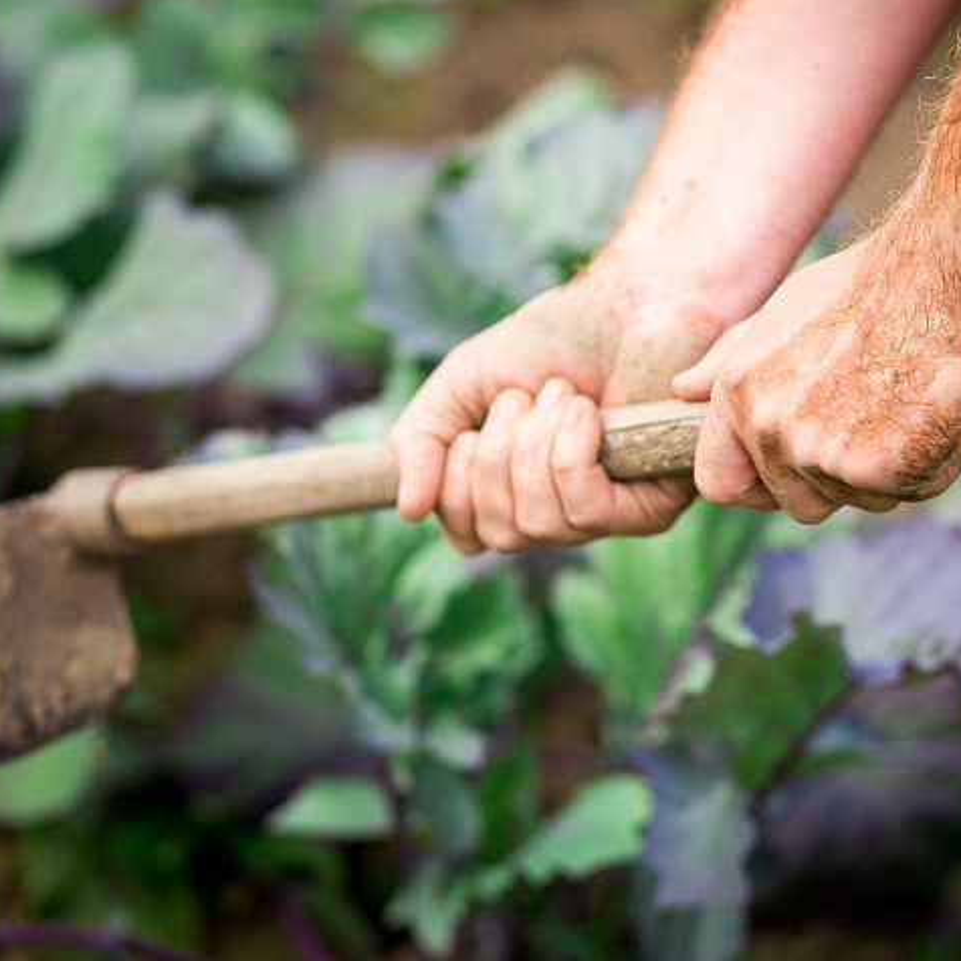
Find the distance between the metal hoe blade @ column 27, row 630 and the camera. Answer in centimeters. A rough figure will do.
114 cm
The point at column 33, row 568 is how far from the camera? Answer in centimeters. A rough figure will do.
114 cm
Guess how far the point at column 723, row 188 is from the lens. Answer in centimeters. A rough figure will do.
99 cm
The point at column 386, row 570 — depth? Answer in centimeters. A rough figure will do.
118 cm
